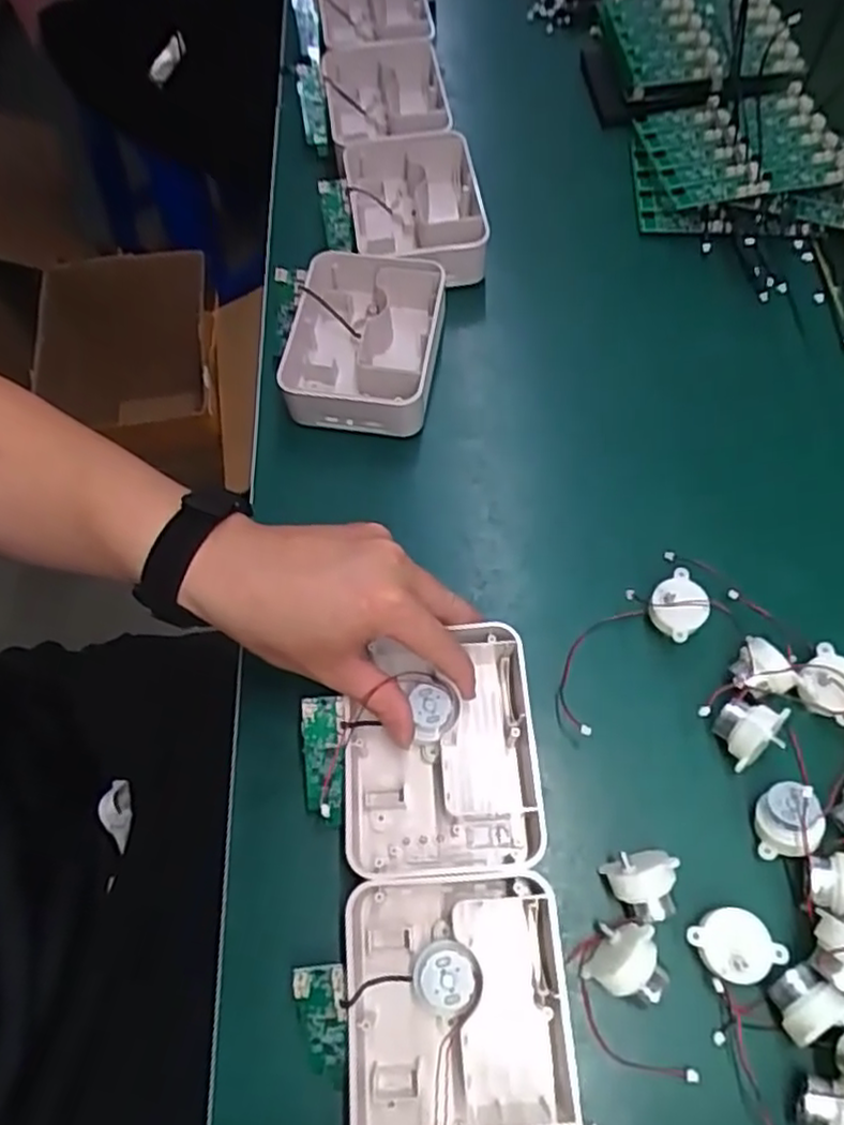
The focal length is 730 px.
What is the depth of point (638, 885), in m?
0.36
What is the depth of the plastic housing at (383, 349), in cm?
52.7
